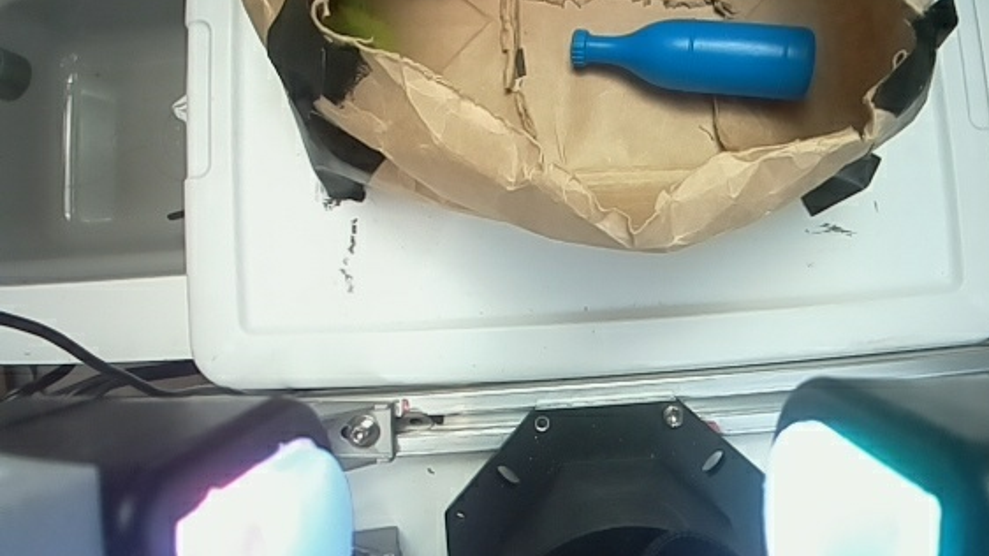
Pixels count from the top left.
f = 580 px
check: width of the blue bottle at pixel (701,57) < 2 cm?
Nope

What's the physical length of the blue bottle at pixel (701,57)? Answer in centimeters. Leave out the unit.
11.1

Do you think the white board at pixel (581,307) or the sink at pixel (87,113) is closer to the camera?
white board

